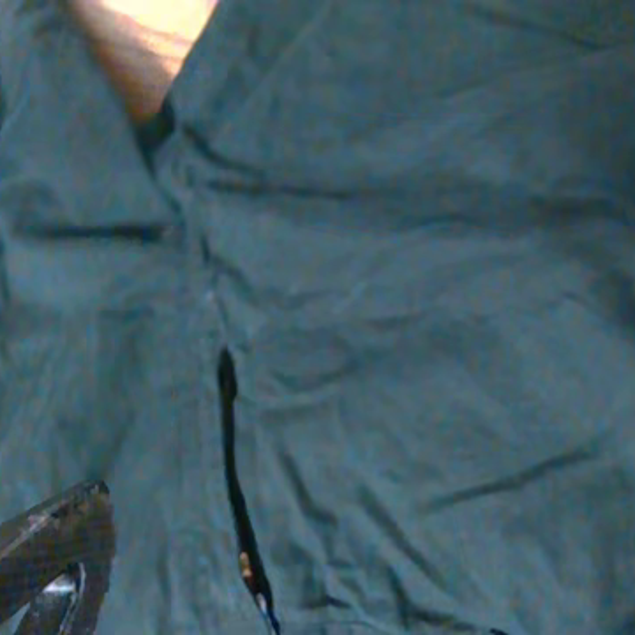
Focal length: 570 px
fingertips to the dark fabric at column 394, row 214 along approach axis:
21.7 centimeters
